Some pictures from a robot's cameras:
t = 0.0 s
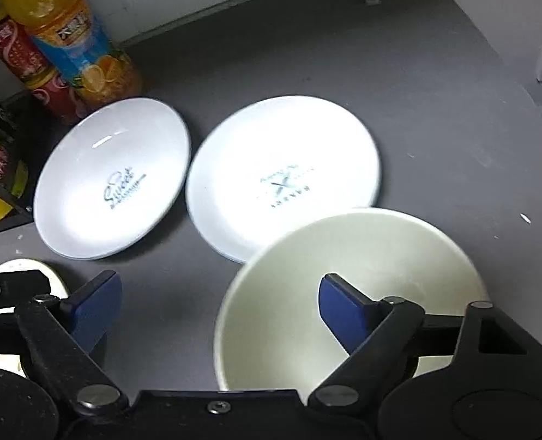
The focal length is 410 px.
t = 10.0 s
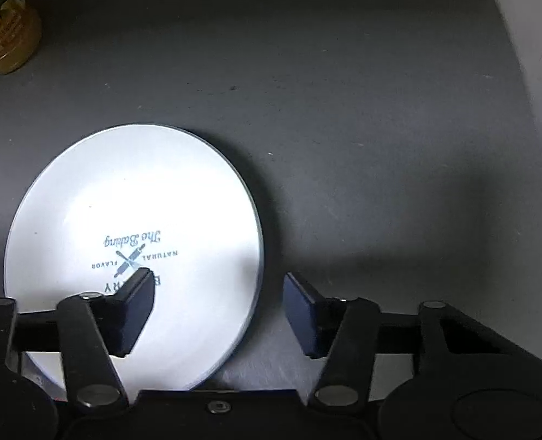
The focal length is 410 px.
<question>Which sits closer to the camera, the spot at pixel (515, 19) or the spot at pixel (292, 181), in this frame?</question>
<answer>the spot at pixel (292, 181)</answer>
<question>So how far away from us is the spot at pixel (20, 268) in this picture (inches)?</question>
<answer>approximately 9.1 inches</answer>
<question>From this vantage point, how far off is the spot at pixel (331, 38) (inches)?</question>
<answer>approximately 10.9 inches</answer>
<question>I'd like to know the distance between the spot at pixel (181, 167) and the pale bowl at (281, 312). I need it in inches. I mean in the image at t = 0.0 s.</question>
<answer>approximately 7.3 inches</answer>
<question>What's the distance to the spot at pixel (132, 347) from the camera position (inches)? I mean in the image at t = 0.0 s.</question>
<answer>approximately 13.3 inches</answer>
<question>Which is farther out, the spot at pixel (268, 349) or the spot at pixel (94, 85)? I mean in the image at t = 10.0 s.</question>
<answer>the spot at pixel (94, 85)</answer>
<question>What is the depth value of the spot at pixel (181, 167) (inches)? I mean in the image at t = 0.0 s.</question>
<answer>approximately 14.8 inches</answer>
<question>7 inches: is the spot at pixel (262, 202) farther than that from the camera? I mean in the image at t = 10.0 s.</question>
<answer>yep</answer>
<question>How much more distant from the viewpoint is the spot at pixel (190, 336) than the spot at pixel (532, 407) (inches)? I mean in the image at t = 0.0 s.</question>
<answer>approximately 11.0 inches</answer>
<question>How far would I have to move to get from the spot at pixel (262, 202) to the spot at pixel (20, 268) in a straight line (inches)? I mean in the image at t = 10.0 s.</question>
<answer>approximately 6.6 inches</answer>
